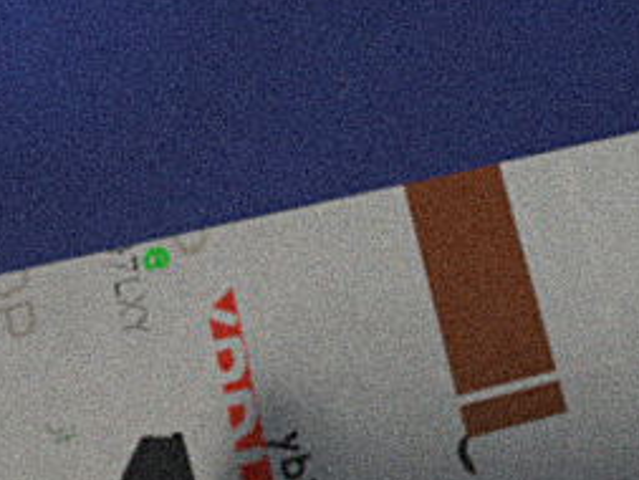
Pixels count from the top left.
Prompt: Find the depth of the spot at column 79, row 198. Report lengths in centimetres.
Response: about 16.7cm

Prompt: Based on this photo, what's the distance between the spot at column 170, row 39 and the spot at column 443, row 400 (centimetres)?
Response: about 9.7cm

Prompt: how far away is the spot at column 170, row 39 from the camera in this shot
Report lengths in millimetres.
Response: about 173mm

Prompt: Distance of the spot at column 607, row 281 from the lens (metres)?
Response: about 0.149m

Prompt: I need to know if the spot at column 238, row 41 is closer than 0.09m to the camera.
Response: no

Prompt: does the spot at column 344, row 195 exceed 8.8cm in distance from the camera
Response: yes

